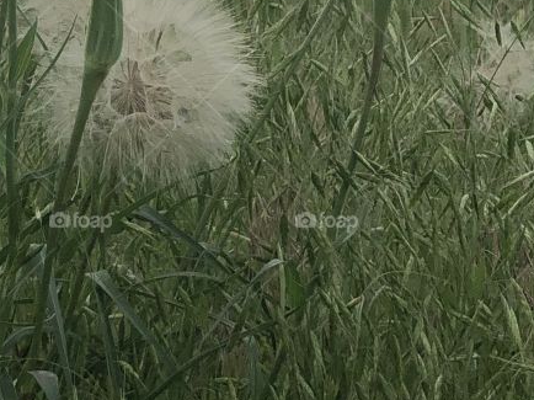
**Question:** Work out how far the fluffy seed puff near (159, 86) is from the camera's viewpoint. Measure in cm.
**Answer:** 67.7 cm

